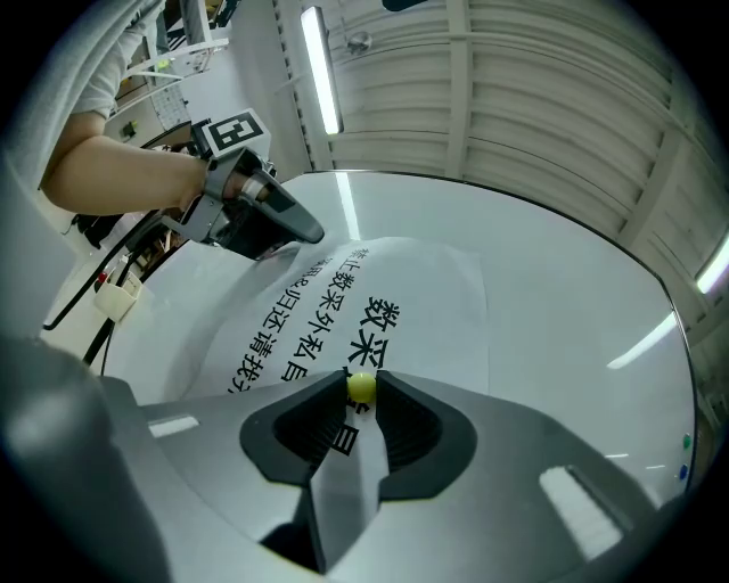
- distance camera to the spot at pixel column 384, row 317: 141mm
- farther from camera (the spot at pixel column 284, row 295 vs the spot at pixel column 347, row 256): the spot at pixel column 347, row 256
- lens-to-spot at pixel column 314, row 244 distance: 217mm
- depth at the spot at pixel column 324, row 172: 544mm
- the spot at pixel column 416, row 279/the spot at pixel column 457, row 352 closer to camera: the spot at pixel column 457, row 352
